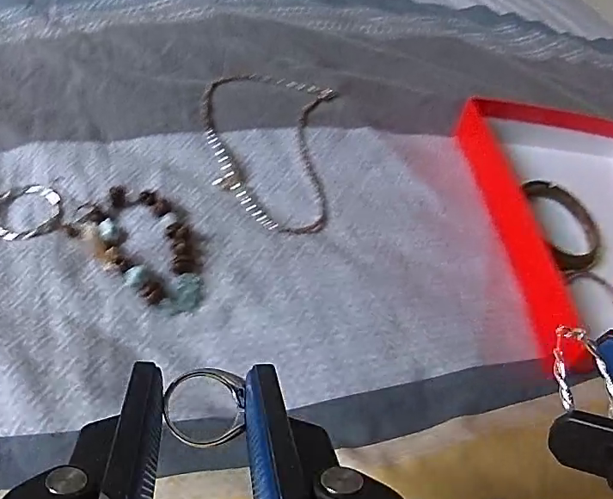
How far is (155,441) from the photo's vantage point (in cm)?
9.7

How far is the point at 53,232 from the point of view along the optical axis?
24.8 centimetres

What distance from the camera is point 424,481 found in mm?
209

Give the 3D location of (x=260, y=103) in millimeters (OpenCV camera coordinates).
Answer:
(-30, -100, 354)

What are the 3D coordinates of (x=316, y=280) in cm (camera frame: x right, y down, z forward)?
(0.5, 1.6, 26.7)

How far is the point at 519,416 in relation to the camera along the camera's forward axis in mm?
244

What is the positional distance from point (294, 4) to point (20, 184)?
1.102 ft

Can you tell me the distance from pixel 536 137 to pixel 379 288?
22.9cm

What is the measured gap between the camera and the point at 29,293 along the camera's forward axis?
223mm

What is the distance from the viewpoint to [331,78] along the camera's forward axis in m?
0.397

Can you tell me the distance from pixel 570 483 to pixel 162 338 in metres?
0.211

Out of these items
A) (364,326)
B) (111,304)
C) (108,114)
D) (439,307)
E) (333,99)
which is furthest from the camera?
(333,99)

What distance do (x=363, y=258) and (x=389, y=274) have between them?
17mm

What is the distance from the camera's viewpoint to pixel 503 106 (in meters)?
0.375

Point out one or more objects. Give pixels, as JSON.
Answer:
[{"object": "chain necklace", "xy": [260, 163]}, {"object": "beaded bracelet", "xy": [156, 259]}, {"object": "small silver ring", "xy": [201, 407]}]

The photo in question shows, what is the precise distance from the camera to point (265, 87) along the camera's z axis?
36.9 cm

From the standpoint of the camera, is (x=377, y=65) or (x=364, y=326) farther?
(x=377, y=65)

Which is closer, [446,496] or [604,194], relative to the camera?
[446,496]
